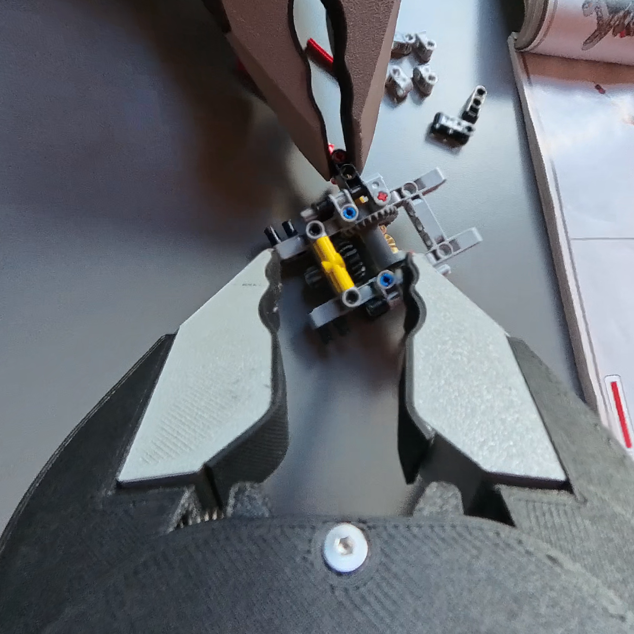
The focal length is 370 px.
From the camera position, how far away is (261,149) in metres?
0.180

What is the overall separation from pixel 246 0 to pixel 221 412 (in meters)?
0.133

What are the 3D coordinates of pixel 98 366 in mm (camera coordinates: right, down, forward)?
(-84, 18, 154)

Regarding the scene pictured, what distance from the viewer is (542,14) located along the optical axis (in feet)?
0.631

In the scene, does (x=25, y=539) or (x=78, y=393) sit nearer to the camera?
(x=25, y=539)

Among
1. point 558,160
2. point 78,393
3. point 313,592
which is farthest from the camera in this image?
point 558,160

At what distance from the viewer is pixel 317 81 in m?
0.191

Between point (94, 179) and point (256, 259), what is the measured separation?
9.6 centimetres

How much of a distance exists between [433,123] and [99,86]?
0.550 feet

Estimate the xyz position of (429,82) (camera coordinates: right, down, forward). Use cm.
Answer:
(6.3, -13.0, 19.2)

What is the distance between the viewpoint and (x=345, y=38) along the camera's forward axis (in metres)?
0.128

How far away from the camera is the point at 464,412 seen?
73 mm

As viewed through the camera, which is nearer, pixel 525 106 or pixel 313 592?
pixel 313 592

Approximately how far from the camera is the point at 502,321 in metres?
0.182

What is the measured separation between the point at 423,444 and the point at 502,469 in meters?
0.014

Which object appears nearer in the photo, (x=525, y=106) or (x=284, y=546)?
(x=284, y=546)

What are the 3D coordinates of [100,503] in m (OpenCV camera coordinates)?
(-0.033, 0.029, 0.063)

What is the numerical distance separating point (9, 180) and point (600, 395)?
285 mm

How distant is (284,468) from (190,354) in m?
0.087

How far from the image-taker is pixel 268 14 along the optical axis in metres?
0.122

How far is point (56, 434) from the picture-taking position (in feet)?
0.487

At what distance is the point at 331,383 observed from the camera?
16.5 cm

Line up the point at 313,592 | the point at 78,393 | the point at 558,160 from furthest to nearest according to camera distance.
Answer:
the point at 558,160 > the point at 78,393 > the point at 313,592
